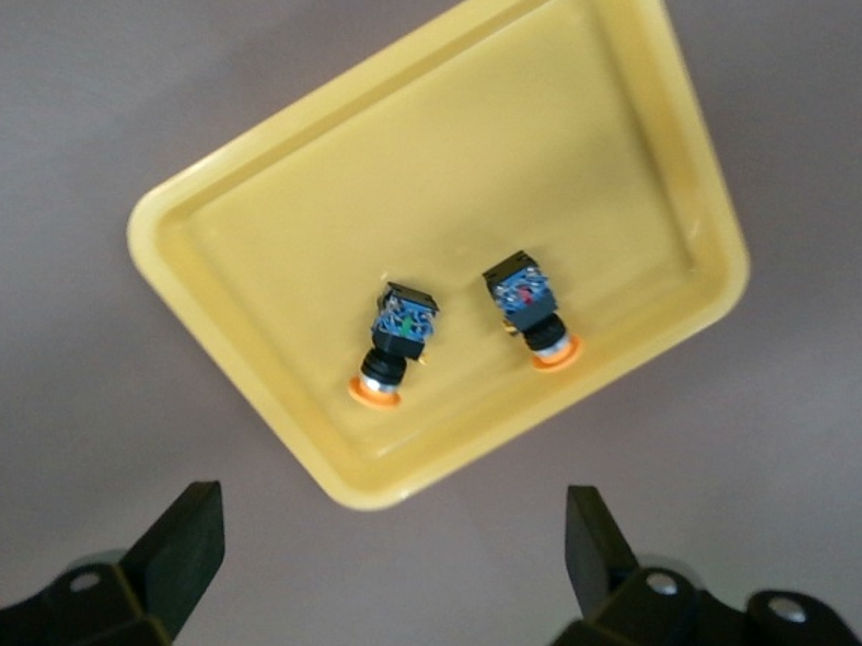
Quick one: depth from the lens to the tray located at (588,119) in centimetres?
37.0 cm
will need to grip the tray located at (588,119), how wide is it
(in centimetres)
34.0 cm
